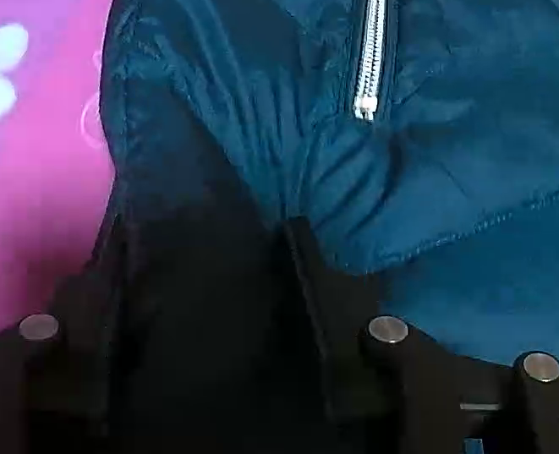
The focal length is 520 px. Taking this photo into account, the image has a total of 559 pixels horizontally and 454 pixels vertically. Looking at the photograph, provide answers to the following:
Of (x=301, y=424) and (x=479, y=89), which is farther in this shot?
(x=479, y=89)

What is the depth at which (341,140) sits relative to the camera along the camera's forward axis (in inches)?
4.75

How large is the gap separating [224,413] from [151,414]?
0.042ft

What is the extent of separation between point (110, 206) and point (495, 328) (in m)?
0.095

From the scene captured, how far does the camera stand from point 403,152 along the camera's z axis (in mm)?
126

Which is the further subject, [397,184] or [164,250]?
[397,184]

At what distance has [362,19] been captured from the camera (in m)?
0.136

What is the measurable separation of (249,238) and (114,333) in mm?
37

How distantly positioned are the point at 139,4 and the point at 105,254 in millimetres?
63

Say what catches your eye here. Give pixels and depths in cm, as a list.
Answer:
- dark teal padded jacket (513, 31): 14.7 cm
- dark teal quilted puffer jacket (471, 31): 14.4 cm

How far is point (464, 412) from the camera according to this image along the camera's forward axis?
7.4cm

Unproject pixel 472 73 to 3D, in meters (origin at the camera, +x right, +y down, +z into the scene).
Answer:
(0.056, -0.041, 0.138)

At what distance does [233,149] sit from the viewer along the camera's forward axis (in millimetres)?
112

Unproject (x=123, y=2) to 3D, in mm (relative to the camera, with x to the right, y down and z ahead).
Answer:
(-39, -56, 119)

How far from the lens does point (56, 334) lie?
0.075m

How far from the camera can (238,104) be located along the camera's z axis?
11.3 centimetres

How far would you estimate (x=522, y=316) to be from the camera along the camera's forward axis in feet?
0.388

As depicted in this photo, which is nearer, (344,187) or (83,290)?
(83,290)
